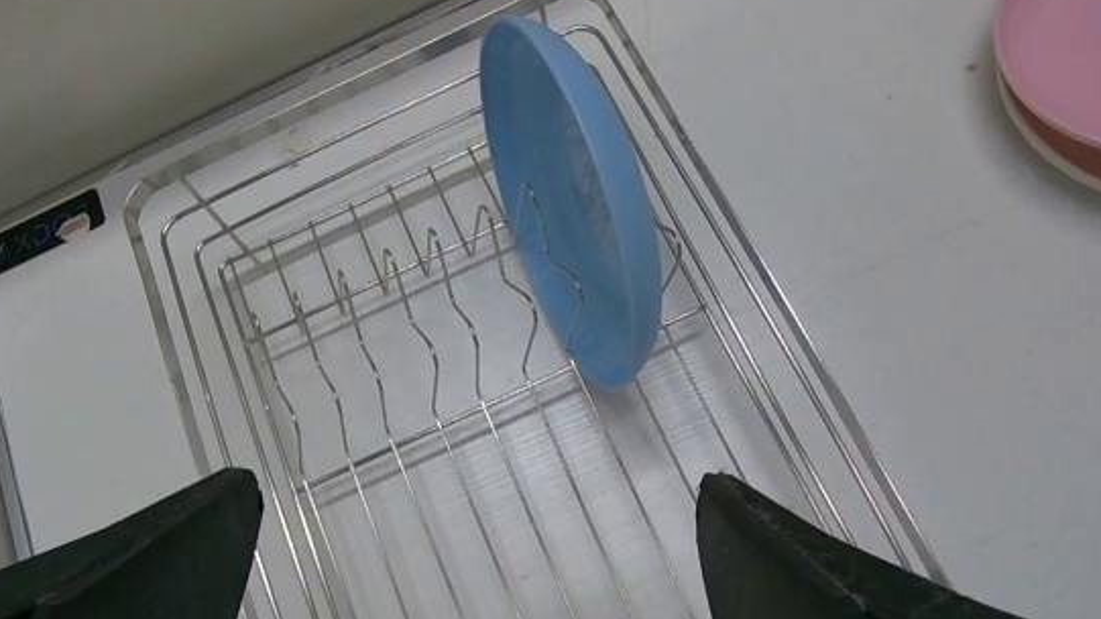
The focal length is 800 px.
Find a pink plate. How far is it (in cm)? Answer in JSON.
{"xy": [1083, 5], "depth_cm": 51.5}
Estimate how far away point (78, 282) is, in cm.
58.8
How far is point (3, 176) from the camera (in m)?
0.592
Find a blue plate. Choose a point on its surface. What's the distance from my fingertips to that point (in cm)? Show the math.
Where the fingertips would meet: at (472, 490), depth ≈ 14.9 cm
Blue plate: at (583, 224), depth ≈ 44.6 cm
Ahead = object depth − fingertip depth = 44.6 − 14.9 = 29.7 cm
Right of the fingertips ≈ 5.1 cm
Down from the fingertips ≈ -11.5 cm
Distance = √(ahead² + right² + down²) = √(29.7² + 5.1² + (-11.5)²) = 32.3 cm
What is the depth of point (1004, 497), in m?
0.450
